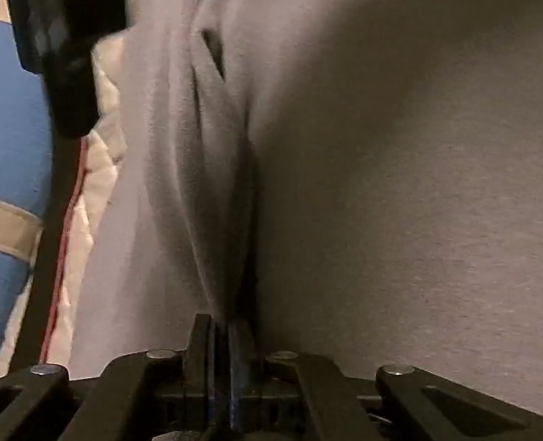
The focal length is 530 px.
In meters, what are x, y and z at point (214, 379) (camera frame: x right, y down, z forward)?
(-0.012, 0.035, 0.112)

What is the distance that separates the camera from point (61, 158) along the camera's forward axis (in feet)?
1.400

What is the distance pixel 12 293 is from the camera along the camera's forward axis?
1.407ft

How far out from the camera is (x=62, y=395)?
0.092 meters

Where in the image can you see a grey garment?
[468,171]

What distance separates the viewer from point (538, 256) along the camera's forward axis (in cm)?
11.3

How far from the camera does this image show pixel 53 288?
14.51 inches

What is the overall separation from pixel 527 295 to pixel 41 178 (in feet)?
1.443

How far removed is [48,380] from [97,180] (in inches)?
12.54

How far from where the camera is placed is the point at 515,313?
4.44 inches

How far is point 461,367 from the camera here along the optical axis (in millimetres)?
118

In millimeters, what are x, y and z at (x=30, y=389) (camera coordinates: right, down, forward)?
(-44, 31, 86)

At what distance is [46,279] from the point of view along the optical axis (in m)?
0.379
